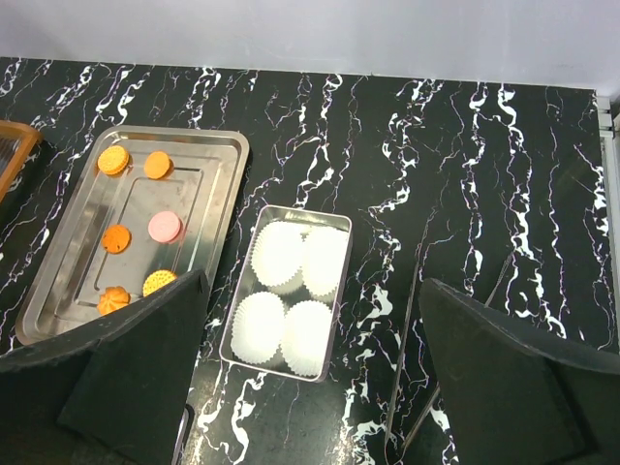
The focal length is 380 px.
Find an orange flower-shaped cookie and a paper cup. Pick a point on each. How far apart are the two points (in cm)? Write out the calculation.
Orange flower-shaped cookie: at (114, 299), depth ≈ 49.3 cm
Paper cup: at (259, 314), depth ≈ 44.1 cm
Offset across the image ≈ 19.7 cm
Depth offset = 49.3 - 44.1 = 5.2 cm
Straight-line distance = sqrt(offset across the image^2 + depth offset^2) = sqrt(19.7^2 + 5.2^2) = 20.4 cm
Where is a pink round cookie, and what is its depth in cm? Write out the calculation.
Location: (165, 225)
Edge pixels: (153, 238), (175, 215)
Apparent size = sqrt((175 - 153)^2 + (238 - 215)^2) = 32 px
Physical size ≈ 4.4 cm
Depth = focal length * physical size / apparent size = 380 * 4.4 / 32 = 52.3 cm
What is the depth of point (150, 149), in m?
0.594
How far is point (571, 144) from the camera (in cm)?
50.7
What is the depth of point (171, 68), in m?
0.658
